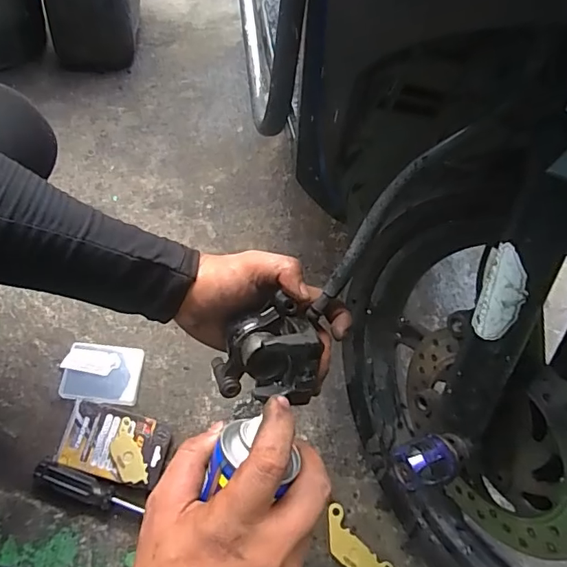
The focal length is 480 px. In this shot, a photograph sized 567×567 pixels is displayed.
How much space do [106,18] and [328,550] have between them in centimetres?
97.7

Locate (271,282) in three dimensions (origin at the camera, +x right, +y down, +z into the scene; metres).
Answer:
(-0.012, -0.003, 0.385)

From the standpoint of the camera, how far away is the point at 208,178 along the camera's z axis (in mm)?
875

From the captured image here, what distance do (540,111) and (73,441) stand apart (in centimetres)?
61.9

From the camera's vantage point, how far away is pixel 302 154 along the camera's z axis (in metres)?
0.574

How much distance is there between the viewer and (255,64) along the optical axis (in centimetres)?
62.6

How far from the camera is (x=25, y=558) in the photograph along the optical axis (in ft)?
1.830

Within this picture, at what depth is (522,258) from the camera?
33.9 centimetres

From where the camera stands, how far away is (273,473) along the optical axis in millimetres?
260

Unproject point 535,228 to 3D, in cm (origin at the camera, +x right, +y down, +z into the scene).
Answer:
(15.8, -3.8, 32.9)

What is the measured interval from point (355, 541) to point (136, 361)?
1.179 ft

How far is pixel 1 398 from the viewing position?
64.3 cm

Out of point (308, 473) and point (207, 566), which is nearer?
point (207, 566)

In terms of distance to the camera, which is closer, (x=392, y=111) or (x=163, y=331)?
(x=392, y=111)

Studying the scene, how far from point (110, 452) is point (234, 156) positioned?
560mm

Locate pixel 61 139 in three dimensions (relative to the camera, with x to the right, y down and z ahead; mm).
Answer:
(-429, -280, 863)

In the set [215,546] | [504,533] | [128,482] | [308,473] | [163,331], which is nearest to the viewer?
[215,546]

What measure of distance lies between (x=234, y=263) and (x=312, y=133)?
238 mm

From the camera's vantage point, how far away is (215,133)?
0.932 metres

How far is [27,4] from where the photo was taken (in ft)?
2.792

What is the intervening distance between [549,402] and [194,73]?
0.915 m

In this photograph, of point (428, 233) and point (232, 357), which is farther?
point (428, 233)

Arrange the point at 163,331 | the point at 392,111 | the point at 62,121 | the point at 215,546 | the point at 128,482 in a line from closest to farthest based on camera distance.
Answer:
the point at 215,546
the point at 392,111
the point at 128,482
the point at 163,331
the point at 62,121
